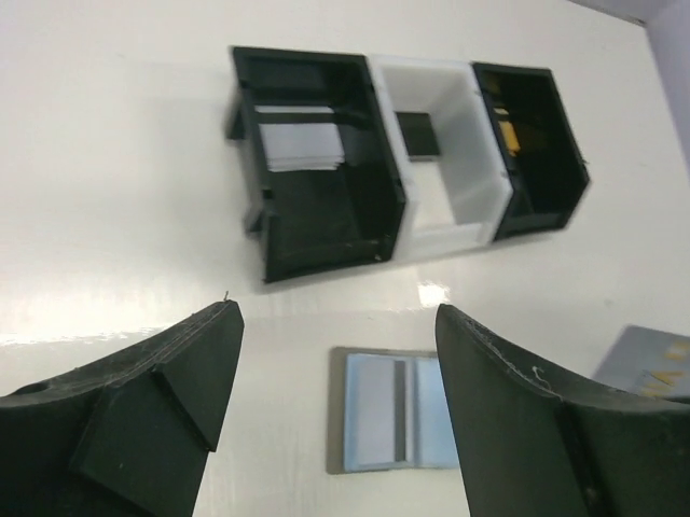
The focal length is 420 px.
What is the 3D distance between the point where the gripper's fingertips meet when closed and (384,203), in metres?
0.227

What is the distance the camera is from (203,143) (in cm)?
37.0

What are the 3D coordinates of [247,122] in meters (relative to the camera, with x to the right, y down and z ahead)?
(-0.075, -0.103, 0.308)

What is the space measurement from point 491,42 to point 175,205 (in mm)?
473

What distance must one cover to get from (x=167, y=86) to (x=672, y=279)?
69.2cm

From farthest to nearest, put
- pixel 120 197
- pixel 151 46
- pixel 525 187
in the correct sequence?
pixel 525 187 → pixel 151 46 → pixel 120 197

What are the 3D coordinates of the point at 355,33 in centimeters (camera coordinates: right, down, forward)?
(0.6, -25.7, 47.1)

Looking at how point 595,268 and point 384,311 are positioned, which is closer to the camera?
point 384,311

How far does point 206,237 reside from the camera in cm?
35.2

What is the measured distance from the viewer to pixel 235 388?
0.334 meters

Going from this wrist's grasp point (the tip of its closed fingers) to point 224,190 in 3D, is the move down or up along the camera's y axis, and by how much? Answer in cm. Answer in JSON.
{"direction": "up", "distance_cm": 7.9}

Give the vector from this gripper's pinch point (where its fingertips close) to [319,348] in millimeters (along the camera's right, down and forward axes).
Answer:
(-22, 59, 220)

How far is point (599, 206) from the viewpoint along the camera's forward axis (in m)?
0.577

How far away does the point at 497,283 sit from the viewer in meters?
0.469

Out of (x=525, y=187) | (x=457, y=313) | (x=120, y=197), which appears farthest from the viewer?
(x=525, y=187)

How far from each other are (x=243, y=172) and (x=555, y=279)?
1.252 feet

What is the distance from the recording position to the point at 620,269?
1.840 feet

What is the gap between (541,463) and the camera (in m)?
0.065

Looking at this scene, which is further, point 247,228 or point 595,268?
point 595,268

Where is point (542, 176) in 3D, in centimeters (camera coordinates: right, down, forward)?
(22.7, -10.2, 49.3)

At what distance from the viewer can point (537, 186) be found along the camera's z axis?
0.499 m

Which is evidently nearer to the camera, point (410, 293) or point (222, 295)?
point (222, 295)

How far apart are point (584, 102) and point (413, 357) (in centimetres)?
49.0

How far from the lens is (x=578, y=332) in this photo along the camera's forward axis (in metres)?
0.501

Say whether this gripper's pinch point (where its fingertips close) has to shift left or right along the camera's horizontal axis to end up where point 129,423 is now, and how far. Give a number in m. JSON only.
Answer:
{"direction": "left", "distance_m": 0.035}

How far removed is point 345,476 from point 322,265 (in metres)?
0.178

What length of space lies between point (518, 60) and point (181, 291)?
537 millimetres
